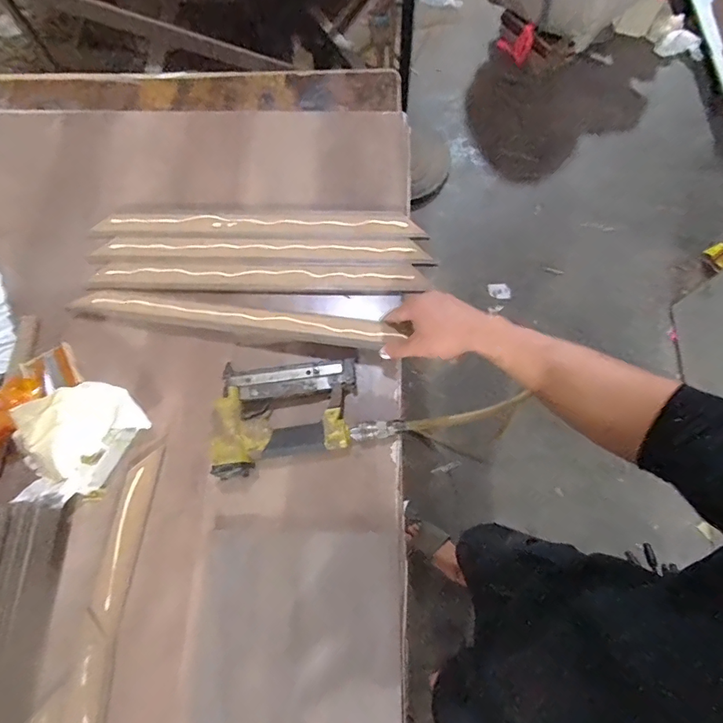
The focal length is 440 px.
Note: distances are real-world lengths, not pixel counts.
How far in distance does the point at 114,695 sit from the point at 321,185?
0.765 m

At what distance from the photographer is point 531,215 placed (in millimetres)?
1702

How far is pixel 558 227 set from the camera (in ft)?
5.627

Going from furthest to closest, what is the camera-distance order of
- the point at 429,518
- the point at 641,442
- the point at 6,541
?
the point at 429,518
the point at 6,541
the point at 641,442

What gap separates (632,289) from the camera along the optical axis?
159.3 centimetres

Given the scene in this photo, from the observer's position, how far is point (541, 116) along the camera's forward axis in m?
1.889

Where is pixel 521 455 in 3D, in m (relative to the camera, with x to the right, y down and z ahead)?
(0.522, 0.305, 1.422)

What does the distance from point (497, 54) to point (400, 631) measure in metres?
2.217

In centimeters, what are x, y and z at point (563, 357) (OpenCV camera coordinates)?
(20.8, -0.4, 44.9)

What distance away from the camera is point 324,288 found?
0.648m

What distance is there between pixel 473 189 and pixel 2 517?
1.788m

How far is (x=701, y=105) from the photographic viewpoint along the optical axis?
1.881 metres

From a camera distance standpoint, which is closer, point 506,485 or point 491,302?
point 506,485

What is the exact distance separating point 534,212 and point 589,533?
116.6 centimetres

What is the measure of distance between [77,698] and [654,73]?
274.7cm

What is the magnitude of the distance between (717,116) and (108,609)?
2.629 meters

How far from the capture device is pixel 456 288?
169.1 cm

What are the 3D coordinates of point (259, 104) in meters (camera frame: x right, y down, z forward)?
(-0.181, -0.458, 0.778)

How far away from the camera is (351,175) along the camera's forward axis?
736 millimetres

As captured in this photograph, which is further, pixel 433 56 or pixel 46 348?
pixel 433 56

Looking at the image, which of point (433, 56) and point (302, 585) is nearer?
point (302, 585)

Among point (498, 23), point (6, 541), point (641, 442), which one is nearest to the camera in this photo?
point (641, 442)

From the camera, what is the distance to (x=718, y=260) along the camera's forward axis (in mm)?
1627
